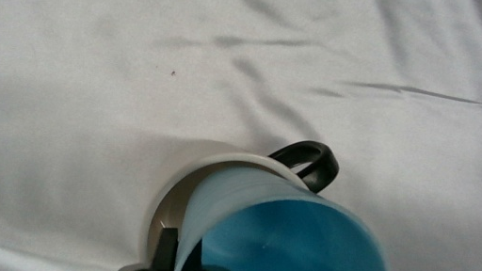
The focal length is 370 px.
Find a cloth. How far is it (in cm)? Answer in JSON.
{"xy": [86, 34], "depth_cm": 24.8}
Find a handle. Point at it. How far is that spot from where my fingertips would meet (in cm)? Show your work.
Where the fingertips would meet: pixel (180, 260), depth ≈ 16.4 cm
Handle: pixel (320, 172), depth ≈ 23.9 cm
Ahead = object depth − fingertip depth = 23.9 − 16.4 = 7.5 cm
Right of the fingertips ≈ 8.7 cm
Down from the fingertips ≈ -2.9 cm
Total distance = √(ahead² + right² + down²) = √(7.5² + 8.7² + (-2.9)²) = 11.8 cm
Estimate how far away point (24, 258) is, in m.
0.253
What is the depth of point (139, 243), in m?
0.255
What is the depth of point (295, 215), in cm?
19.9
